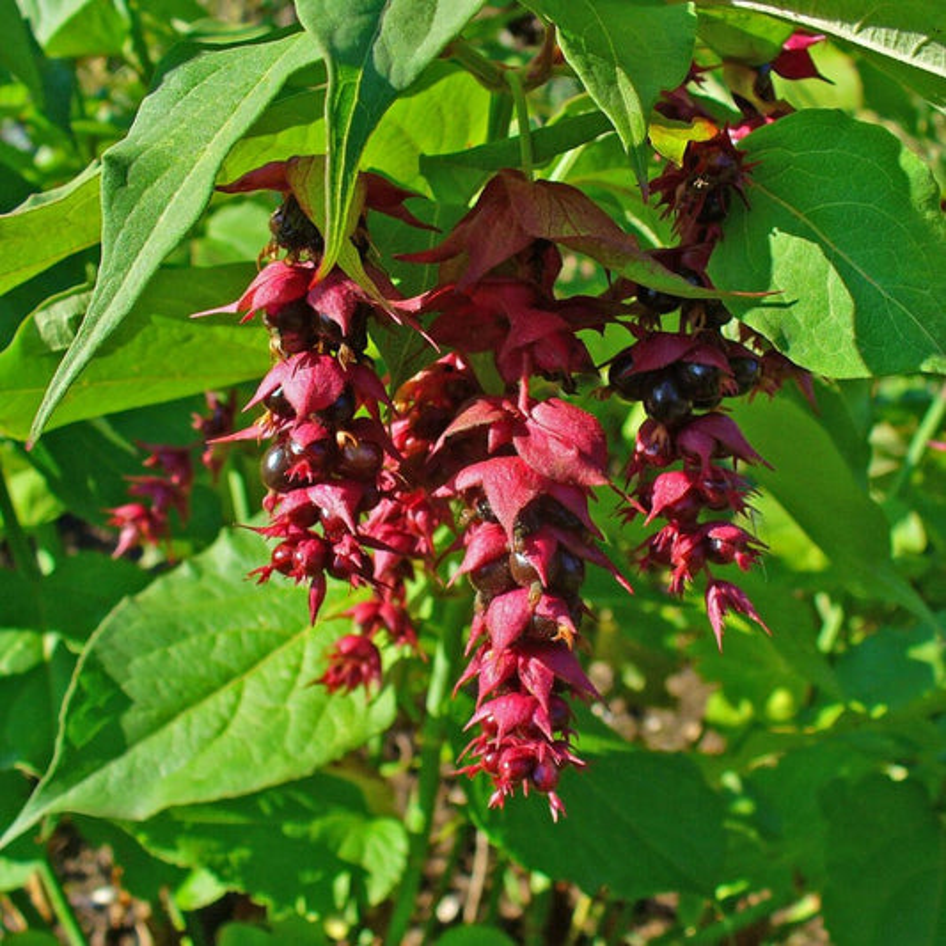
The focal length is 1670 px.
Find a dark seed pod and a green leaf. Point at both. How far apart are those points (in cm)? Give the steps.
Dark seed pod: pixel (295, 229), depth ≈ 35.4 cm
Green leaf: pixel (169, 178), depth ≈ 32.7 cm
Difference across the image ≈ 2.2 cm
Depth difference = 35.4 - 32.7 = 2.7 cm
Straight-line distance = √(difference across the image² + depth difference²) = √(2.2² + 2.7²) = 3.5 cm
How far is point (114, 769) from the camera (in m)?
0.486
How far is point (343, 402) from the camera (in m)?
0.341
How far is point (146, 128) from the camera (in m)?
0.338
